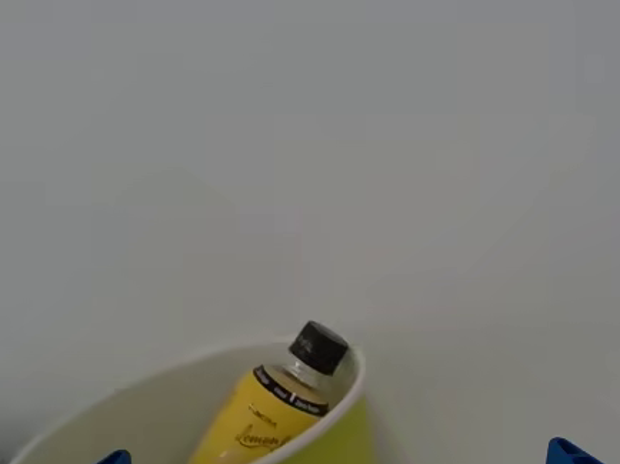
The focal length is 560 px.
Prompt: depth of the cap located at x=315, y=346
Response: About 332 mm.

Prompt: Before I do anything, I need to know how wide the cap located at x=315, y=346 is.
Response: About 29 mm.

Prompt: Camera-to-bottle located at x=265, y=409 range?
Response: About 317 mm.

